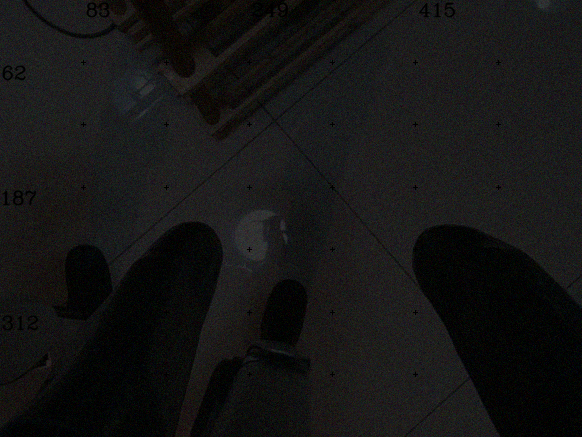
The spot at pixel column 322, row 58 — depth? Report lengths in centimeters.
67.9 centimeters.

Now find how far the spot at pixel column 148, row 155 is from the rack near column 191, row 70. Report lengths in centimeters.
31.5 centimeters.

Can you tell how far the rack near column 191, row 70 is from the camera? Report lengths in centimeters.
40.4 centimeters.

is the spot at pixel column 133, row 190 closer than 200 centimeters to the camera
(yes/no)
Yes.

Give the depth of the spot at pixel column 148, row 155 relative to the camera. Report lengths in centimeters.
67.7 centimeters.

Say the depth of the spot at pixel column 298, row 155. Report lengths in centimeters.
68.5 centimeters.

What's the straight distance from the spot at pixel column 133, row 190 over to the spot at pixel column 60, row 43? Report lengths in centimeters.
30.0 centimeters.

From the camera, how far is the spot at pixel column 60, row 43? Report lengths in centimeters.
67.4 centimeters.

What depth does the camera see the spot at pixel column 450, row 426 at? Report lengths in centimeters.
66.3 centimeters.

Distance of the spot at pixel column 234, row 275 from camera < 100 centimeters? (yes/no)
Yes.

